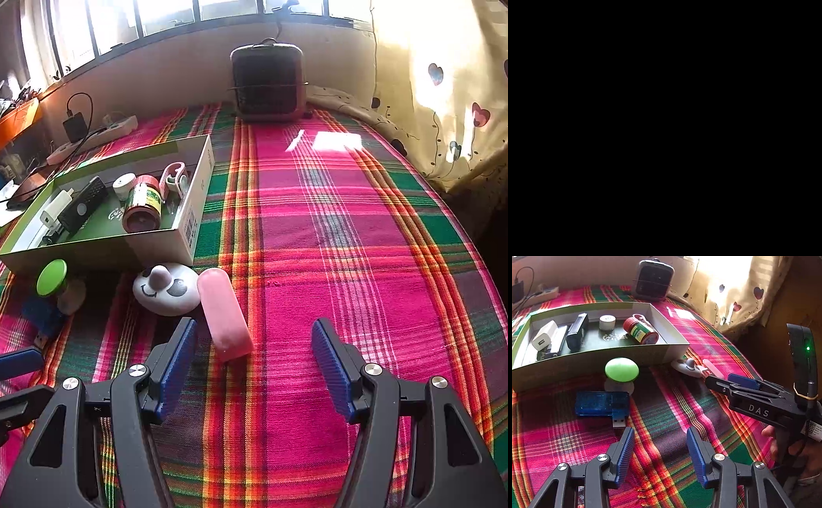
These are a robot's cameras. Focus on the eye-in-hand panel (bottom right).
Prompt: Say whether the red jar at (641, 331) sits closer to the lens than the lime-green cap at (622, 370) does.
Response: No.

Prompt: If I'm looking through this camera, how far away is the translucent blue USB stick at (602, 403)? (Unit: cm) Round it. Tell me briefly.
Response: Around 12 cm.

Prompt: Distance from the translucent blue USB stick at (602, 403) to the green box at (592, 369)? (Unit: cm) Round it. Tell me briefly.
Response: Roughly 5 cm in a straight line.

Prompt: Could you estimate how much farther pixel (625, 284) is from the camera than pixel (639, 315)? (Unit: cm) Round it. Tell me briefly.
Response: Just about 22 cm.

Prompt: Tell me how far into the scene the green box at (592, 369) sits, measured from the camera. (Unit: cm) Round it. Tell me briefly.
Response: Around 14 cm.

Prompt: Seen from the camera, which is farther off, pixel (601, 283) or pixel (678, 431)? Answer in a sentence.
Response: It would be pixel (601, 283).

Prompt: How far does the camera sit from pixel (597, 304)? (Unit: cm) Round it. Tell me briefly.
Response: 20 cm.

